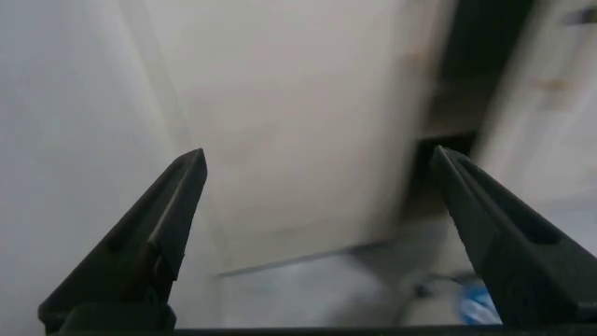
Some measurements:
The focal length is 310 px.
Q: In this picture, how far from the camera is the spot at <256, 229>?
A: 0.711 metres
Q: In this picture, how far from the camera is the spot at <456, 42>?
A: 0.468 metres
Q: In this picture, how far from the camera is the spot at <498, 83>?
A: 0.526 metres
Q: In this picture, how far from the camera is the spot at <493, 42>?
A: 0.474 metres
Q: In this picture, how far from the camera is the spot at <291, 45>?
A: 0.439 metres
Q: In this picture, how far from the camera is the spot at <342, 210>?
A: 0.718 metres
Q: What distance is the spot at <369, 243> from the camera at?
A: 0.853 metres
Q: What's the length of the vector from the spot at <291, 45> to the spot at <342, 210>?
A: 0.409 metres
